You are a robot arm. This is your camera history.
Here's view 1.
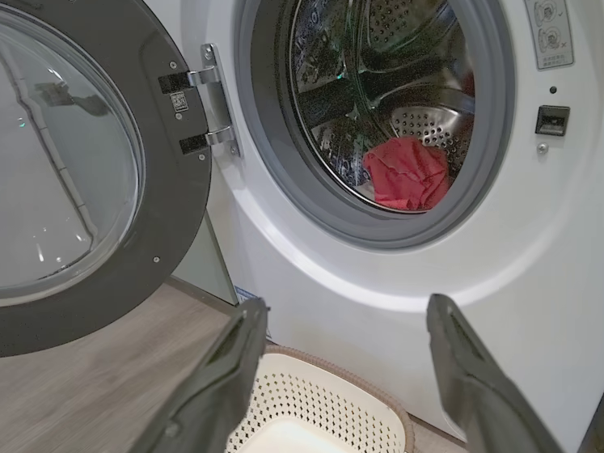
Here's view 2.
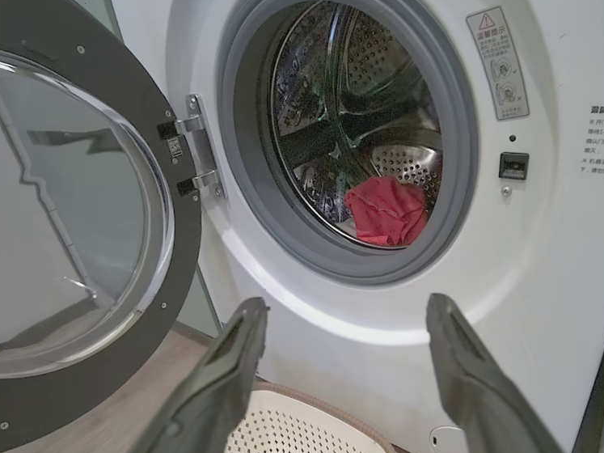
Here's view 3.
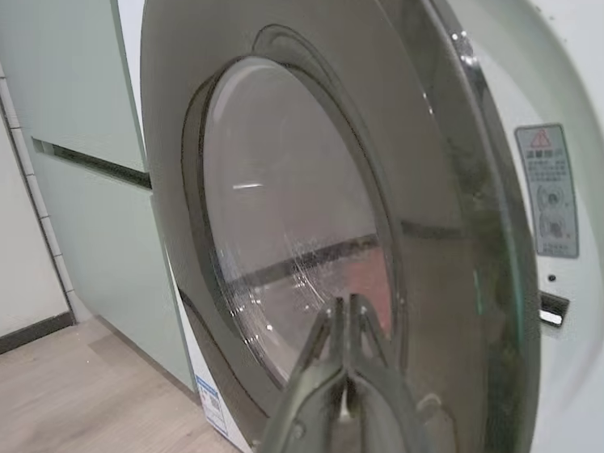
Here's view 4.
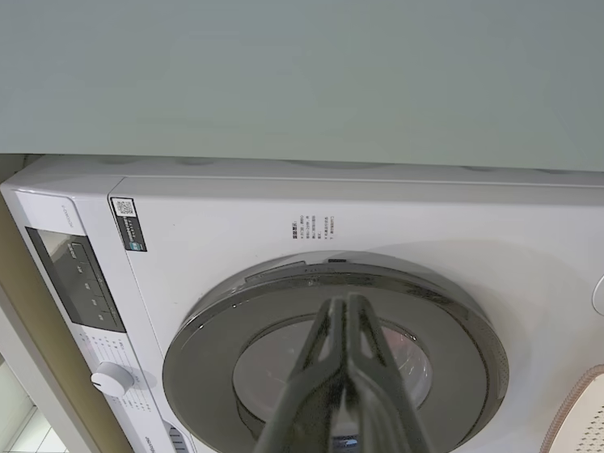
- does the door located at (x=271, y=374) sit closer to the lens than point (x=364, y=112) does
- No.
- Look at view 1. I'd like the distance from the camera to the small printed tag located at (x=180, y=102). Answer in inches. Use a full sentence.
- In camera coordinates, the small printed tag located at (x=180, y=102) has a depth of 19.6in.
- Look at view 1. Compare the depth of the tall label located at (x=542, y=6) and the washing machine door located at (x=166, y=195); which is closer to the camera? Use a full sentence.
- Checking the tall label located at (x=542, y=6) against the washing machine door located at (x=166, y=195), the one with less depth is the tall label.
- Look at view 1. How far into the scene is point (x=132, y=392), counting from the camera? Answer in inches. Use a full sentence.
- The depth of point (x=132, y=392) is 30.5in.
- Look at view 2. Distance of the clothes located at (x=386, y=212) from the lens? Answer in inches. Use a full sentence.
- Judging by eye, the clothes located at (x=386, y=212) are 22.8in from the camera.
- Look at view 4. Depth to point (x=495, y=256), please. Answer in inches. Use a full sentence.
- Relative to the camera, point (x=495, y=256) sits at a depth of 17.3in.
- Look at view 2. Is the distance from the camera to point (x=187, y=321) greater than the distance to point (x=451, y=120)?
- Yes.
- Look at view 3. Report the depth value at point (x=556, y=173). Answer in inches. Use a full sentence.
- Along the camera's viewing axis, point (x=556, y=173) is 8.7in out.
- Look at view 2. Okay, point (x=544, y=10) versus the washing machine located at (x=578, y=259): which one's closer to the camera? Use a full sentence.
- Comparing point (x=544, y=10) with the washing machine located at (x=578, y=259), the nearer to the camera is point (x=544, y=10).
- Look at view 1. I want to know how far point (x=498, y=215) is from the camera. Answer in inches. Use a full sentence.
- Along the camera's viewing axis, point (x=498, y=215) is 13.9in out.
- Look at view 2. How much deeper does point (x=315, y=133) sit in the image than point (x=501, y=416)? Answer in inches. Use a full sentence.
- The distance from the camera to point (x=315, y=133) exceeds that to point (x=501, y=416) by 26.0in.
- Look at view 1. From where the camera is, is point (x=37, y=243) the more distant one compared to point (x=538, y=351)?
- Yes.
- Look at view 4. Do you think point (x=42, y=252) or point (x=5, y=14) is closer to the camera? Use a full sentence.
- The nearer to the camera, of point (x=42, y=252) and point (x=5, y=14), is point (x=5, y=14).
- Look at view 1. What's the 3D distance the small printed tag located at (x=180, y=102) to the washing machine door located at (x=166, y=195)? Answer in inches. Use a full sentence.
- A straight line from the small printed tag located at (x=180, y=102) to the washing machine door located at (x=166, y=195) would be 4.6in long.
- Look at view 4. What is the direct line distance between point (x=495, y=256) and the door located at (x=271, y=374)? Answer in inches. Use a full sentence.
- As the crow flies, point (x=495, y=256) to the door located at (x=271, y=374) is 13.7in.
